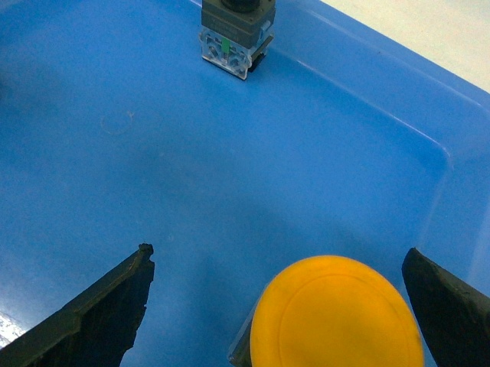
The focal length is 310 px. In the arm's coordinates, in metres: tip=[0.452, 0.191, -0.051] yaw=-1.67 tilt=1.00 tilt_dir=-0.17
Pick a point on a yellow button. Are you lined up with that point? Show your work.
Yellow button: pixel (337, 313)
Spot straight below the gripper: (258, 282)
Error right in the image ≈ 0.008 m
Error up in the image ≈ -0.019 m
Image right, in the arm's axes = (cos(yaw), sin(yaw)) = (cos(-1.67), sin(-1.67)) = (-0.099, -0.995)
Image up, in the arm's axes = (-sin(yaw), cos(yaw)) = (0.995, -0.099)
Move = error right × image right + error up × image up = 0.008 × (-0.099, -0.995) + (-0.019) × (0.995, -0.099) = (-0.020, -0.006) m
Target = tip + move = (0.452, 0.191) + (-0.020, -0.006) = (0.432, 0.185) m
Distance to move = √((-0.020)² + (-0.006)²) = 0.021 m
Lined up (within 0.02 m)? 0.021 ≥ 0.02, so no
